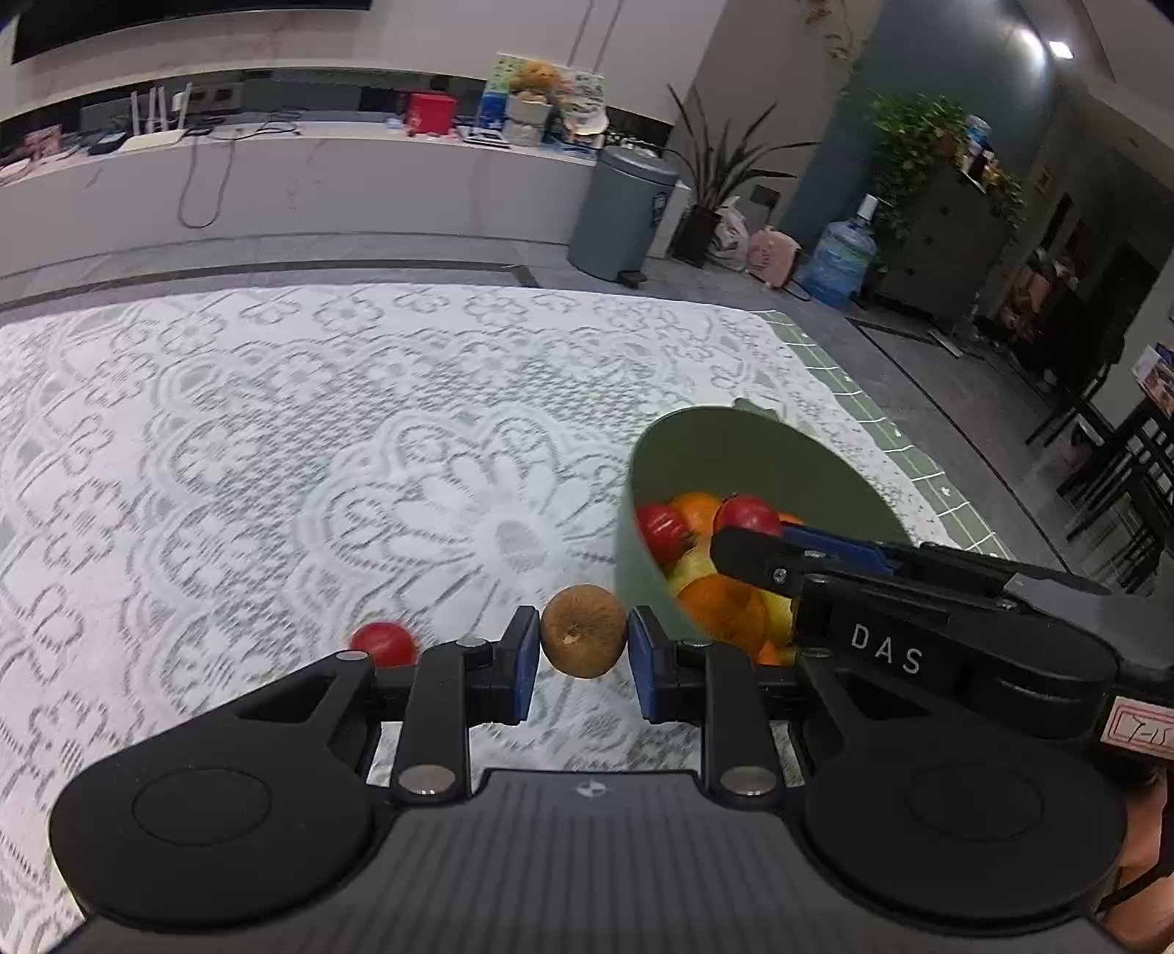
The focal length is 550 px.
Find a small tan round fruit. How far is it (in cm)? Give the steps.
Location: (585, 634)
Opposite edges: (583, 585), (583, 677)
Span in the image = 677 − 585 = 92 px
Real span ≈ 2.6 cm
Depth = focal length × real span ÷ span in the image = 550 × 2.6 ÷ 92 = 15.5 cm
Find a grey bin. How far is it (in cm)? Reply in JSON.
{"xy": [621, 213], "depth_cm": 151.0}
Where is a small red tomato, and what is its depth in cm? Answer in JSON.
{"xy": [389, 643], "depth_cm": 22.7}
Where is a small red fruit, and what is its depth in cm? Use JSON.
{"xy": [743, 511], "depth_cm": 20.6}
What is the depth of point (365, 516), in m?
0.296
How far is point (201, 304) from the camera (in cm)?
37.8
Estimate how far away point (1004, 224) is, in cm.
238.5
